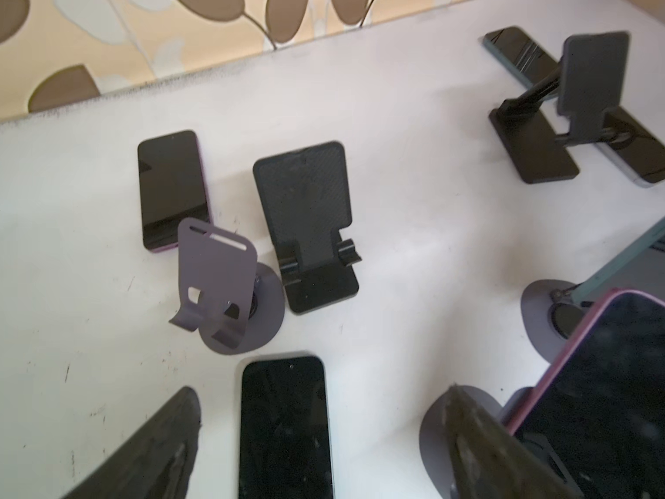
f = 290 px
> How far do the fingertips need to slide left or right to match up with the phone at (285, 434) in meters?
0.030 left
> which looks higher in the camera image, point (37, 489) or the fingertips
the fingertips
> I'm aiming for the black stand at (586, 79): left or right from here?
right
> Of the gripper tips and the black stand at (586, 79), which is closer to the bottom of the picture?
the gripper tips
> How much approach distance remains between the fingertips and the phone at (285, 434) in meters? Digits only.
0.077
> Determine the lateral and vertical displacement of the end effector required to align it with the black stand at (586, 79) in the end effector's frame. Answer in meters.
0.260 right, 0.088 up
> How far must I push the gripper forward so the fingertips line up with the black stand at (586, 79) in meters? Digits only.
0.259
